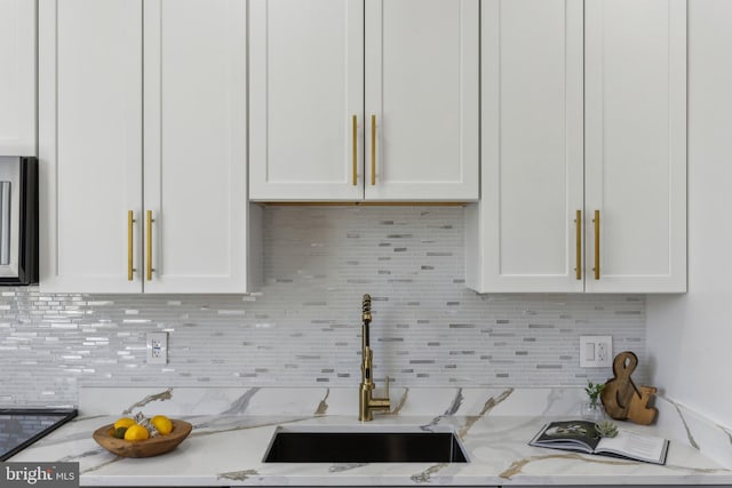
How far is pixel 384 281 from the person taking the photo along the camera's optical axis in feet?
7.38

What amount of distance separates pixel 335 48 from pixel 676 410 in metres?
1.57

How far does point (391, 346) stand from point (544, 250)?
66 centimetres

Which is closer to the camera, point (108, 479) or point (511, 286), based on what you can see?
point (108, 479)

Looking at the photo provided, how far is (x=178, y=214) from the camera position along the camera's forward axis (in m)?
1.92

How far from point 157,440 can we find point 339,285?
2.65ft

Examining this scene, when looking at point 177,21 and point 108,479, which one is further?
point 177,21

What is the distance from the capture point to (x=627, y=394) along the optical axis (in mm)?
2141

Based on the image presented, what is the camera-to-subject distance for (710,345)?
1827mm

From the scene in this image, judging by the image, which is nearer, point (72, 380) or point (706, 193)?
point (706, 193)

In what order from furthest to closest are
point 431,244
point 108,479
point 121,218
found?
point 431,244, point 121,218, point 108,479

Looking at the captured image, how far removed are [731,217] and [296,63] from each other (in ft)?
4.41

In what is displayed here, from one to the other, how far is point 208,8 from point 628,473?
1813mm

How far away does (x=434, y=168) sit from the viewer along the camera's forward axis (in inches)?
76.1

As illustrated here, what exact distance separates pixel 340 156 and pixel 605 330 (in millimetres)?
1167

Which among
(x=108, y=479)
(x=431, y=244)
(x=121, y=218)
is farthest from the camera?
(x=431, y=244)

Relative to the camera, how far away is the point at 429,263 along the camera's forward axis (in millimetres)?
2254

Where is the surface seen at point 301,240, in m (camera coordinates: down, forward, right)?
(-0.01, 2.25, -0.23)

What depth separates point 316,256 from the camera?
2250 mm

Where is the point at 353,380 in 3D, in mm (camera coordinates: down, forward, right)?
(492, 2244, -43)

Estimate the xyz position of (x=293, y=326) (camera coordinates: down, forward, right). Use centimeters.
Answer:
(30, 225, -26)

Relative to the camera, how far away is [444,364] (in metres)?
2.25

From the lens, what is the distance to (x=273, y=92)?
193cm
